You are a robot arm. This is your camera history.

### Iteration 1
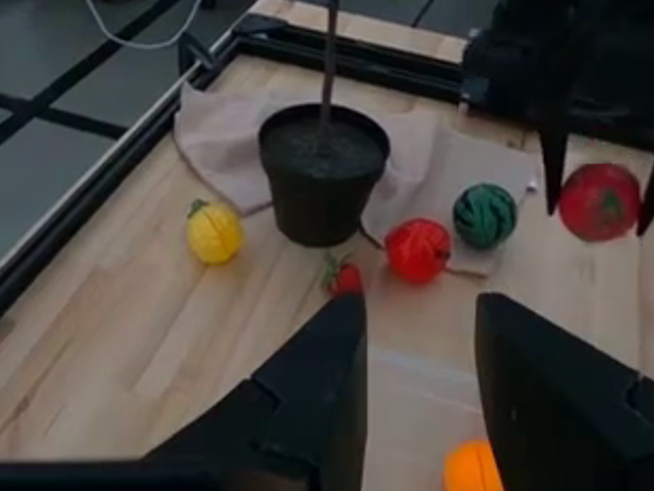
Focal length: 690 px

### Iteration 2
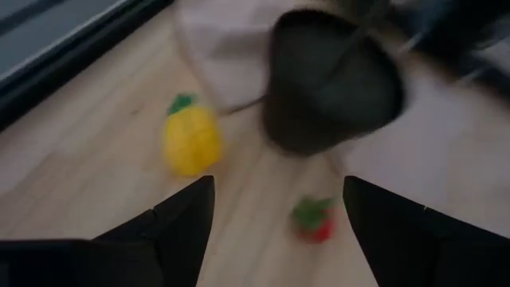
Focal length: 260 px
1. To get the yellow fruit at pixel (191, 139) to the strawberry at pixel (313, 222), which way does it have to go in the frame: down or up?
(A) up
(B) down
B
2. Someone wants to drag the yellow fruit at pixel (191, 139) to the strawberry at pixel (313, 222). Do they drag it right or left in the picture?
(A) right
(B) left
A
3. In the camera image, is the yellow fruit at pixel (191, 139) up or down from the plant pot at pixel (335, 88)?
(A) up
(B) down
B
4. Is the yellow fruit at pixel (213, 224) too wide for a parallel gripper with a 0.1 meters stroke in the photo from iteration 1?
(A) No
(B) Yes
A
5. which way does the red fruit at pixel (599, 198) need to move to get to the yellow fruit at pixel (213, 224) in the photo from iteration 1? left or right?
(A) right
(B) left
B
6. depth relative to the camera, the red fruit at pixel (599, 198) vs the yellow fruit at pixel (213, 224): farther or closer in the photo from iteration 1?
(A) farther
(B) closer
B
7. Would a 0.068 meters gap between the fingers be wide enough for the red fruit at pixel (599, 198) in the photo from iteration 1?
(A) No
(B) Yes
B
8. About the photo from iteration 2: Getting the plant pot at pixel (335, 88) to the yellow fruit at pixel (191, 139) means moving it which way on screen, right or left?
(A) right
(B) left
B
